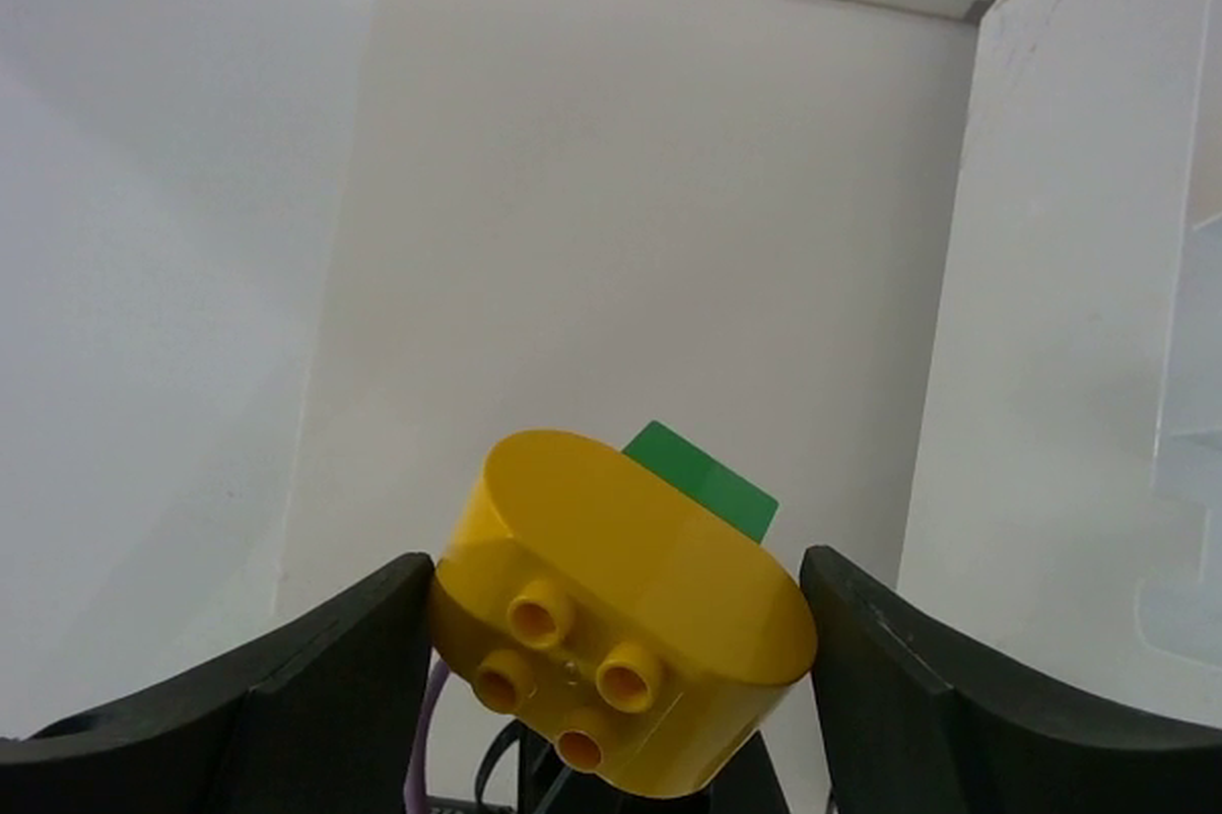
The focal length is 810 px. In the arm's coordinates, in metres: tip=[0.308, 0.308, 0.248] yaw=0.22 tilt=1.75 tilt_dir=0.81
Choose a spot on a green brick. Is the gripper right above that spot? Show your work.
Green brick: pixel (756, 514)
Spot straight below the gripper: right of the image
Offset right in the image ≈ 0.015 m (measured in the arm's xy plane; from this camera angle, the point appears left of the landing spot)
Offset up in the image ≈ 0.010 m
Image right, in the arm's axes = (cos(yaw), sin(yaw)) = (cos(0.22), sin(0.22)) = (0.976, 0.218)
Image up, in the arm's axes = (-sin(yaw), cos(yaw)) = (-0.218, 0.976)
Move = offset right * image right + offset up * image up = 0.015 * (0.976, 0.218) + 0.010 * (-0.218, 0.976) = (0.012, 0.013) m
Target = tip + move = (0.308, 0.308) + (0.012, 0.013) = (0.320, 0.321) m
Distance to move = sqrt(0.012^2 + 0.013^2) = 0.018 m
Lined up (within 0.02 m)? 0.018 < 0.02, so yes
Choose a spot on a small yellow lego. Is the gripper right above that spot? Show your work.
Small yellow lego: pixel (612, 607)
Spot straight below the gripper: right of the image
Offset right in the image ≈ -0.005 m
Offset up in the image ≈ -0.034 m
Image right, in the arm's axes = (cos(yaw), sin(yaw)) = (cos(0.22), sin(0.22)) = (0.976, 0.218)
Image up, in the arm's axes = (-sin(yaw), cos(yaw)) = (-0.218, 0.976)
Move = offset right * image right + offset up * image up = -0.005 * (0.976, 0.218) + (-0.034) * (-0.218, 0.976) = (0.003, -0.034) m
Target = tip + move = (0.308, 0.308) + (0.003, -0.034) = (0.311, 0.274) m
Distance to move = sqrt(0.003^2 + (-0.034)^2) = 0.034 m
Lined up (within 0.02 m)? 0.034 >= 0.02, so no
